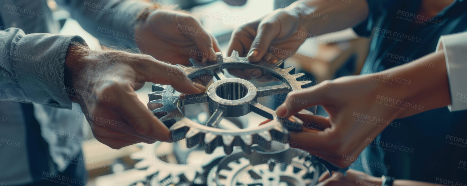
The length of the large metal gear at x=227, y=105 is about 21cm.
